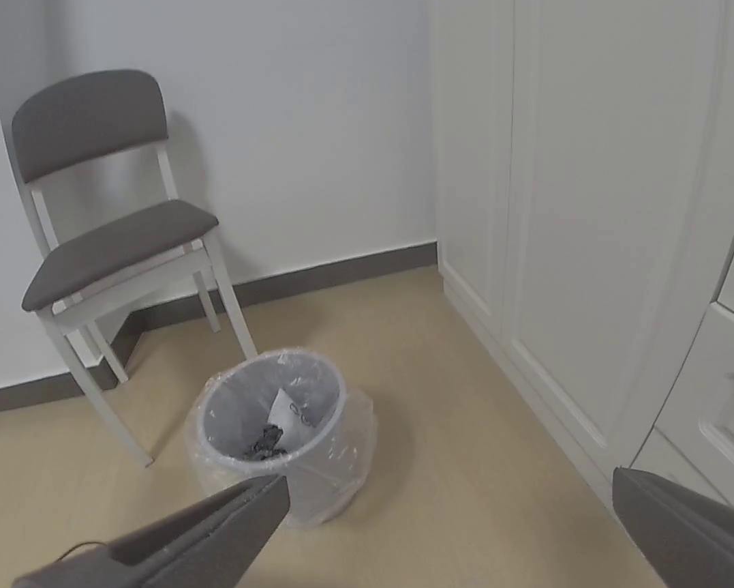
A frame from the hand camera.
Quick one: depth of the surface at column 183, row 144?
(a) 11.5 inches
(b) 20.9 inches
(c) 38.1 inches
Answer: c
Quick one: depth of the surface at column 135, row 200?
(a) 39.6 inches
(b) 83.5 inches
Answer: a
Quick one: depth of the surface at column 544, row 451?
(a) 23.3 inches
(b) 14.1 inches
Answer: a
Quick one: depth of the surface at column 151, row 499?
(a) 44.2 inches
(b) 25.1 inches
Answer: b
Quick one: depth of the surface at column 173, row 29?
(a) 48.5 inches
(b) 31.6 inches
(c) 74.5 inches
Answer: b
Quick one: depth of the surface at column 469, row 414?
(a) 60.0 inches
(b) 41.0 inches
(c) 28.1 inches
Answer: c
